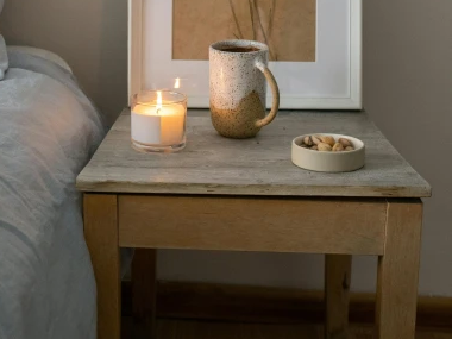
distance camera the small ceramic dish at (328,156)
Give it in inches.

60.9

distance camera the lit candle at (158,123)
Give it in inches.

63.2

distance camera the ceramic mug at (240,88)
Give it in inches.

65.2

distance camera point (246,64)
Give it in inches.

65.2

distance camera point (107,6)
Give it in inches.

78.1

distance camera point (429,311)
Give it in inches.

78.2

